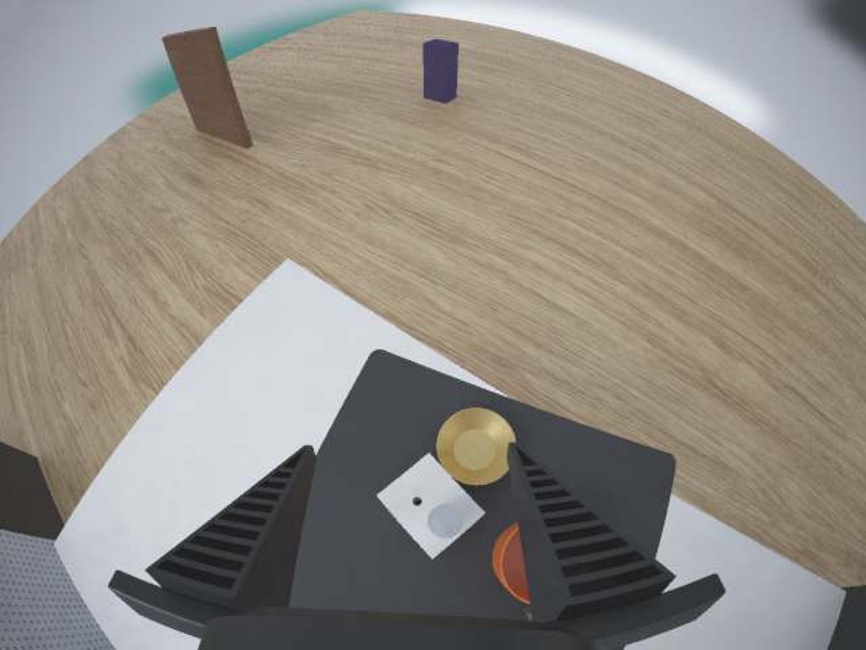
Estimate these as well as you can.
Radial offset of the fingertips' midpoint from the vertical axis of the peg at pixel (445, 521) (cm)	3
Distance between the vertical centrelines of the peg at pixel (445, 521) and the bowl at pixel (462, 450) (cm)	11
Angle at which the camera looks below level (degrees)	59
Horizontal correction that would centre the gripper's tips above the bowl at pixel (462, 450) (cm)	11
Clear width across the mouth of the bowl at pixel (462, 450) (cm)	11
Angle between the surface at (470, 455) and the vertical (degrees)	90
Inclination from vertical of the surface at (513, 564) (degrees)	90
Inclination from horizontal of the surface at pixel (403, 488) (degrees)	0
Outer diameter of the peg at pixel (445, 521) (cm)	4
